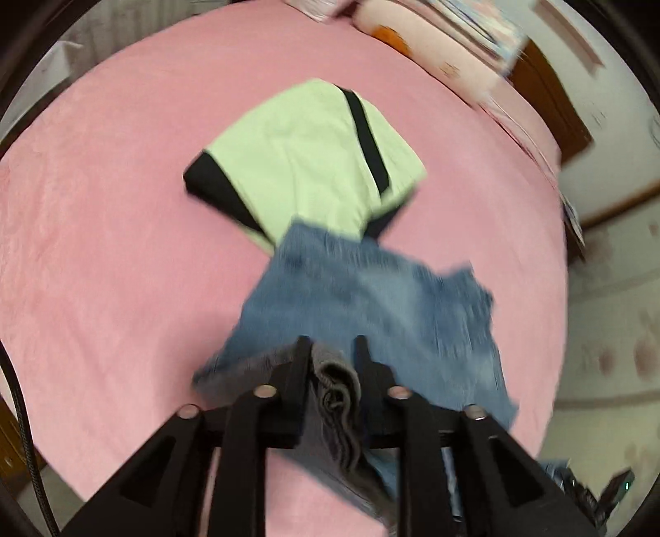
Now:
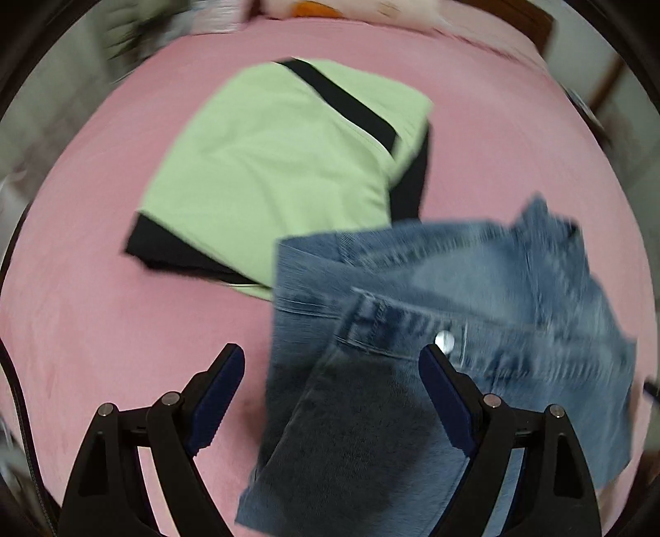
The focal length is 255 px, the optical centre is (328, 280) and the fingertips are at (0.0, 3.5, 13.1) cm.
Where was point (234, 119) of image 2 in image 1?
[294, 121]
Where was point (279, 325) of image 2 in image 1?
[270, 271]
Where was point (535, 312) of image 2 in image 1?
[433, 338]
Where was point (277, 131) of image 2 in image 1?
[318, 145]
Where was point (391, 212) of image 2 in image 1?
[363, 235]
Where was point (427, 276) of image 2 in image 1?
[368, 279]
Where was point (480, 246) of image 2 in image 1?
[410, 276]
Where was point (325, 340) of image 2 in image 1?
[295, 288]
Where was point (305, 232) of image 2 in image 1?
[309, 218]
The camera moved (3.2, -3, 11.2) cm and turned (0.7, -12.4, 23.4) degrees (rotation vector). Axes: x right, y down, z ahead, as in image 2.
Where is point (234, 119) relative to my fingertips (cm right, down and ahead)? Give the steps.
Same point in image 1: (294, 121)
Lens distortion: large, but it has little effect on this depth
Without the rotation = (294, 121) rotated by (-0.7, 12.4, -23.4) degrees = (290, 145)
Shift in x = 290 − 234 = 56 px
Pixels from centre = 290 − 328 = -38 px
Depth = (focal length × move right − pixels from centre × move ahead) ÷ shift = (255 × 3.2 − (-38) × 11.2) ÷ 56 = (816 − (-425.6)) ÷ 56 = 1241.6 ÷ 56 = 22.2 cm
Right of the camera ≈ -10.2 cm
Down from the camera ≈ -17.5 cm
From the fingertips = (right, down, depth) − fingertips = (-10.2, -17.5, 22.2) − (0.0, 3.5, 13.1) = (-10.2, -21.0, 9.1) cm
Between the fingers? no
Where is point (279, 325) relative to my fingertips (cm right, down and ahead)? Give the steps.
Same point in image 1: (270, 271)
Lens distortion: small
Without the rotation = (270, 271) rotated by (-0.7, 12.4, -23.4) degrees = (326, 286)
Shift in x = 326 − 279 = 47 px
Pixels from centre = 326 − 328 = -2 px
Depth = (focal length × move right − pixels from centre × move ahead) ÷ shift = (255 × 3.2 − (-2) × 11.2) ÷ 47 = (816 − (-22.4)) ÷ 47 = 838.4 ÷ 47 = 17.8 cm
Right of the camera = (x − centre x) × depth ÷ focal length = (279 − 328) × 17.8 ÷ 255 = -3.4 cm
Down from the camera = (y − centre y) × depth ÷ focal length = (325 − 280) × 17.8 ÷ 255 = 3.1 cm
From the fingertips = (right, down, depth) − fingertips = (-3.4, 3.1, 17.8) − (0.0, 3.5, 13.1) = (-3.4, -0.4, 4.7) cm
Between the fingers? no
